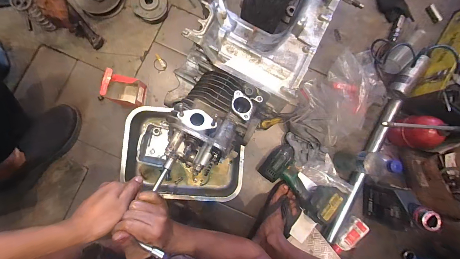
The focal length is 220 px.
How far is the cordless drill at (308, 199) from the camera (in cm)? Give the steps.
Edges: (269, 154), (336, 213)
Physical size ≈ 28.1 cm
Size in the image = sqrt((336 - 269)^2 + (213 - 154)^2) = 89 px
Depth = focal length * physical size / size in the image = 220 * 28.1 / 89 = 69.5 cm
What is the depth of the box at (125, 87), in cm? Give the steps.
Edges: (100, 83), (146, 93)
Physical size ≈ 13.4 cm
Size in the image = sqrt((146 - 100)^2 + (93 - 83)^2) = 47 px
Depth = focal length * physical size / size in the image = 220 * 13.4 / 47 = 62.7 cm
